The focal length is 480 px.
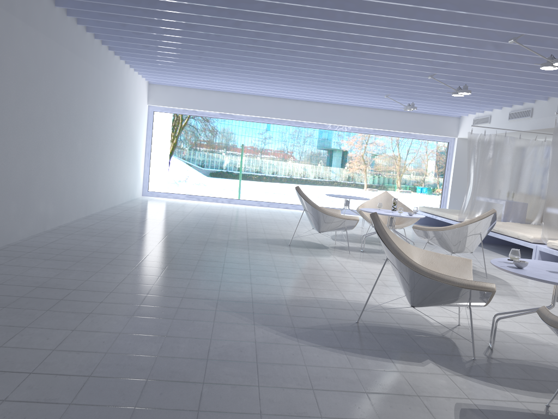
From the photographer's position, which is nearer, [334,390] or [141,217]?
[334,390]

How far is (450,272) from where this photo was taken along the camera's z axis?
3.40 metres

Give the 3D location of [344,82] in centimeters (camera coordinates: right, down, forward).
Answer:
(113, -217, 829)

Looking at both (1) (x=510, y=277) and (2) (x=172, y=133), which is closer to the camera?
(1) (x=510, y=277)

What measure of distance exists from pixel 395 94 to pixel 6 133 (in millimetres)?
6477

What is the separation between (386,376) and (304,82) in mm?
6884

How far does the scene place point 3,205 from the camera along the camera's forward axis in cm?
446

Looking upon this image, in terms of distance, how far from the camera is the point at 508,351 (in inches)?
118

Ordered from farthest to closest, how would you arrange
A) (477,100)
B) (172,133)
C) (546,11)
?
(172,133) > (477,100) > (546,11)

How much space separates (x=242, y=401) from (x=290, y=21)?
411 centimetres

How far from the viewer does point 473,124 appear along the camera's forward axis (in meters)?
10.3

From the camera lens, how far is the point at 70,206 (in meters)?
6.22

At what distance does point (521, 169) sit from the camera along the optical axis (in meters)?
8.39

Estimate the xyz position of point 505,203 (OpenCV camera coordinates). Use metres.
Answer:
(3.92, -0.10, 8.34)

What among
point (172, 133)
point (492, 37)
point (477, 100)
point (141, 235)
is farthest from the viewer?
point (172, 133)

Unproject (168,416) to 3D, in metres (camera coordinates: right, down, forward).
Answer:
(-0.43, 0.80, 1.87)

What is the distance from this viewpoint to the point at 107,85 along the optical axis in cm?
737

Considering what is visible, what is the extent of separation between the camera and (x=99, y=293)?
3.35 metres

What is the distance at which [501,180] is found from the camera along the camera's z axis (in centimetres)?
835

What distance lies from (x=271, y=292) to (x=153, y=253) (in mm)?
1598

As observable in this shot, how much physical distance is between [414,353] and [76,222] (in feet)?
16.2

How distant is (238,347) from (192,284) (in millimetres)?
1283

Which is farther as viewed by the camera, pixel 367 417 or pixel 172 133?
pixel 172 133
